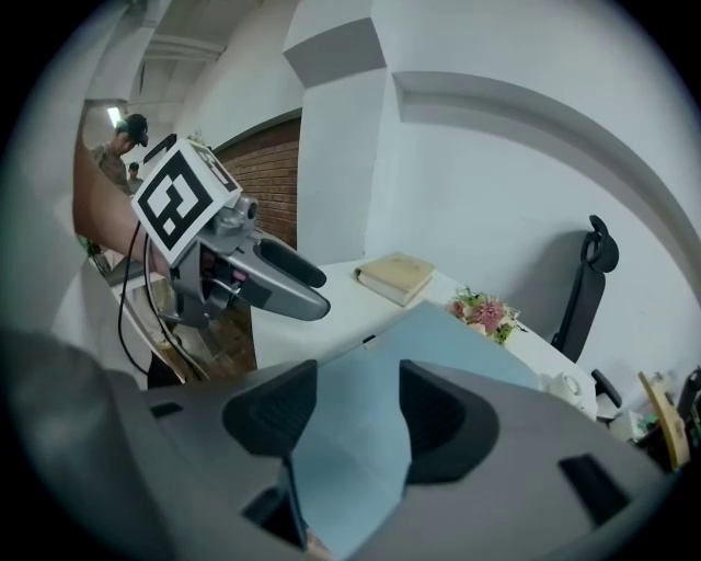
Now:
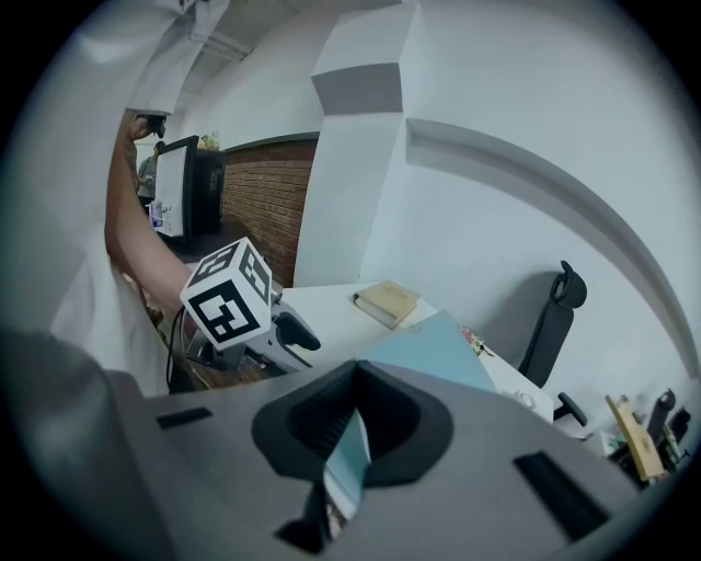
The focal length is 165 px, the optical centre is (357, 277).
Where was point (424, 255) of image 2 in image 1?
[435, 222]
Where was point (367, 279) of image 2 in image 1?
[372, 255]
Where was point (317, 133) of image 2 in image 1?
[299, 109]
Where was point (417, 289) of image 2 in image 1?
[430, 260]
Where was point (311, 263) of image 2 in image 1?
[312, 246]
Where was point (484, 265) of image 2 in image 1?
[504, 227]
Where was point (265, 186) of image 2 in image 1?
[259, 177]
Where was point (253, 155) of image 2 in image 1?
[243, 148]
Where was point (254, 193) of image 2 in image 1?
[250, 186]
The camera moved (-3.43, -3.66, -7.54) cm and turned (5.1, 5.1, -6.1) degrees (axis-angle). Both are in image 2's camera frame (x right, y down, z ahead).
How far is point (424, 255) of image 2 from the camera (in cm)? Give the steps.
Same point in image 1: (435, 222)
Lens distortion: small
Corrected for the turn = (435, 222) rotated by (-5.1, -5.1, 6.1) degrees = (420, 247)
Shift in y = 247 - 255 = -8 px, too small to triangulate
Estimated depth: about 79.4 cm
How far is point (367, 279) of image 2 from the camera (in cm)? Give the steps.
Same point in image 1: (372, 255)
Lens distortion: small
Corrected for the turn = (372, 255) rotated by (-5.1, -5.1, 6.1) degrees = (359, 271)
Shift in x = 359 - 367 = -8 px, too small to triangulate
Estimated depth: about 86.0 cm
